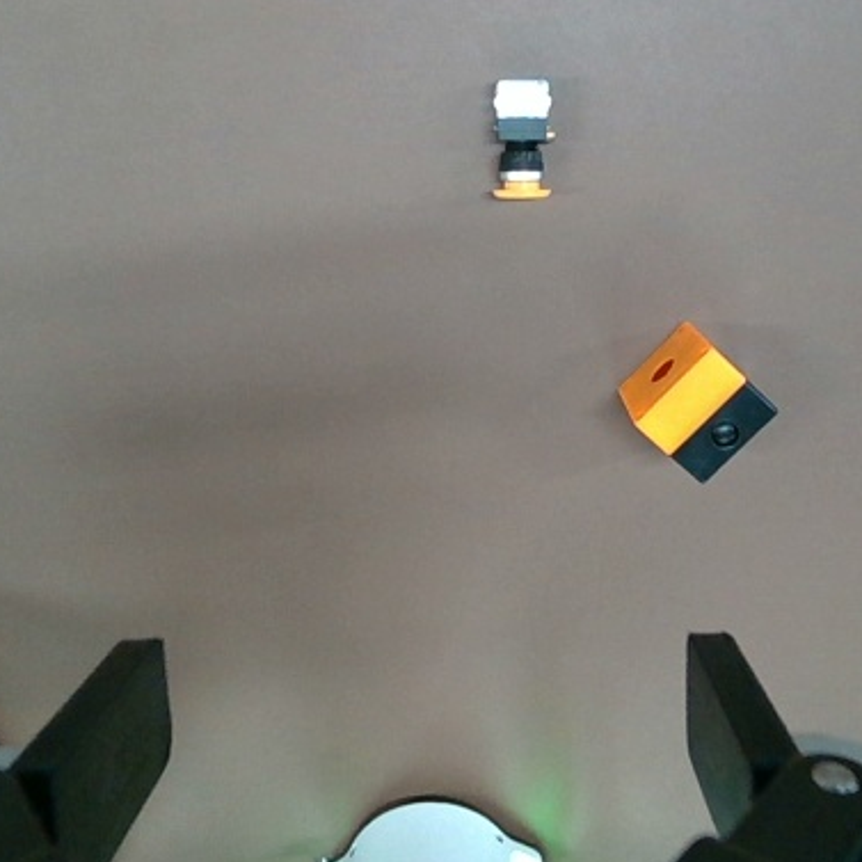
Measured at the fingertips, my distance to the block near (x=687, y=396) is 42.7 centimetres.
